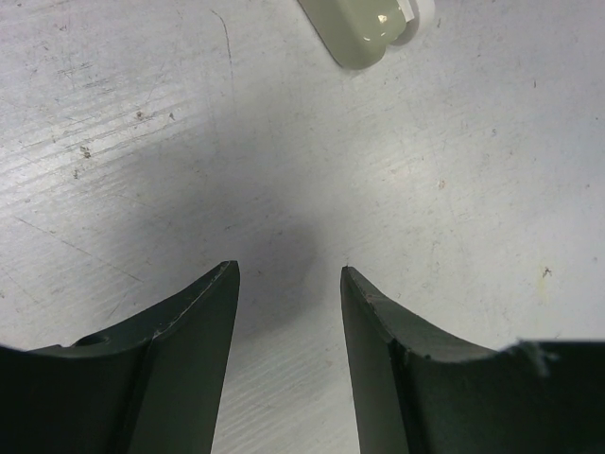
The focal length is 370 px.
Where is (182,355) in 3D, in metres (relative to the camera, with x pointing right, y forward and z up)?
(-0.027, 0.085, -0.028)

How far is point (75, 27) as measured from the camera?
0.13 metres

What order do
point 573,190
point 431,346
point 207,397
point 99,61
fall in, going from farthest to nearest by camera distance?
point 573,190, point 99,61, point 207,397, point 431,346

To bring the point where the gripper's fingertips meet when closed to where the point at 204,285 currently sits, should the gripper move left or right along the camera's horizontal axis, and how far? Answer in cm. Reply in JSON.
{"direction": "left", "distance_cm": 2.5}

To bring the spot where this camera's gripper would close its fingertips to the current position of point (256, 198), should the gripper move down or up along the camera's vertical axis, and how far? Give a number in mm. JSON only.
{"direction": "up", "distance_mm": 31}

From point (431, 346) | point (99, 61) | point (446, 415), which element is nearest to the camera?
point (446, 415)

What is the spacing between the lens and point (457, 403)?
1.83 inches

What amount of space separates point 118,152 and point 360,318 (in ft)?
0.35

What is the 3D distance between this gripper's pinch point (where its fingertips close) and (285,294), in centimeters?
2.6

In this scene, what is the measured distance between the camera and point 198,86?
0.14 metres

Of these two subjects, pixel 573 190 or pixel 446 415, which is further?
pixel 573 190

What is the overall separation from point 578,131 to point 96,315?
27.6cm

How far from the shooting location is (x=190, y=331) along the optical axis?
0.296ft

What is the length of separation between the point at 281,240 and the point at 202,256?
1.37 inches

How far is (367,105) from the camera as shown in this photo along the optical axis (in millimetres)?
171

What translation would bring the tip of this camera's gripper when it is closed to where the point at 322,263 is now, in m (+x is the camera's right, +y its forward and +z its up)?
(0.016, 0.027, 0.002)

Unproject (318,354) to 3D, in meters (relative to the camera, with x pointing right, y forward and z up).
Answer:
(0.009, 0.184, -0.061)

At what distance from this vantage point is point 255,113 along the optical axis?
0.504ft

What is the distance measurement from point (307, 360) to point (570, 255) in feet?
0.62

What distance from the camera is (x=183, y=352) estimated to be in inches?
3.38

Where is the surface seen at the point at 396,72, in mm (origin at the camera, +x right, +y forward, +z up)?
(45, 173, 74)

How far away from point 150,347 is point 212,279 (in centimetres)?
5.4

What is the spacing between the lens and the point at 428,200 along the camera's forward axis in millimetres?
192

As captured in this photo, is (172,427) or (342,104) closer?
(172,427)

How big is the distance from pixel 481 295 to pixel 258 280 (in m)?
0.14

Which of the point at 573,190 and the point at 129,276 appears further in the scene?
the point at 573,190

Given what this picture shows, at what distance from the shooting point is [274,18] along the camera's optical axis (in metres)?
0.15
